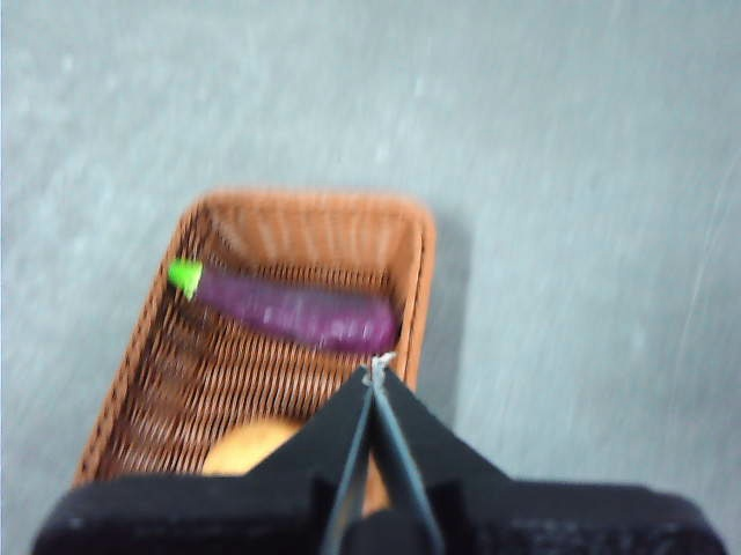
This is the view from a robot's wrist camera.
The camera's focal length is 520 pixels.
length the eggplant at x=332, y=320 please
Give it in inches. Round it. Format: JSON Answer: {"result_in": 6}
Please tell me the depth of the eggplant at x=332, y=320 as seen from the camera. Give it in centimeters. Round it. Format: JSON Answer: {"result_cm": 32}
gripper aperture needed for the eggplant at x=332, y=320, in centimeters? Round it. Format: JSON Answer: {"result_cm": 3}
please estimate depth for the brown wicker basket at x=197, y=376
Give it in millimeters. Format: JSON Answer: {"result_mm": 372}
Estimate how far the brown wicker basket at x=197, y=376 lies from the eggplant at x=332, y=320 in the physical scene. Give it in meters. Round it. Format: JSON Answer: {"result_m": 0.12}
